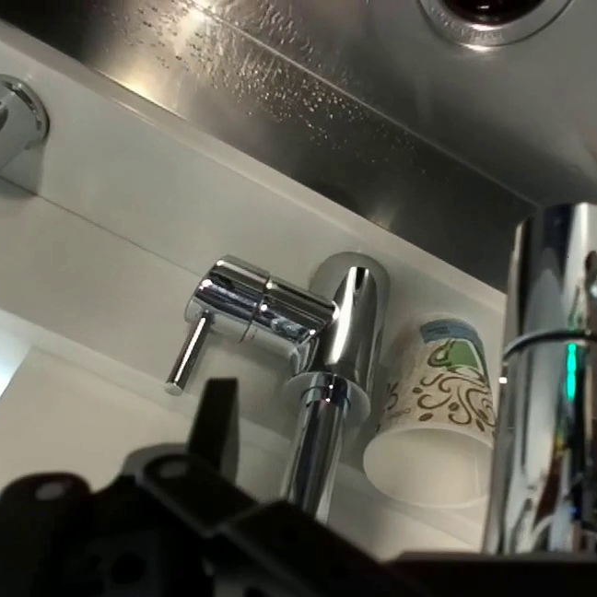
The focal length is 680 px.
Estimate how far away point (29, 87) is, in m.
0.41
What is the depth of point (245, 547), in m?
0.09
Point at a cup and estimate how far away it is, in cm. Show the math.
Position in the image: (427, 452)
Opposite edges: (422, 504), (443, 317)
Apparent span = √((443 - 422)² + (504 - 317)²) = 188 px
Actual span ≈ 12.8 cm
Distance = focal length × actual span / apparent span = 680 × 12.8 / 188 = 46.3 cm
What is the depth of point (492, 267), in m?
0.56
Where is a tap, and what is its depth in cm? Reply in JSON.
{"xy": [317, 323], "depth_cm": 41.2}
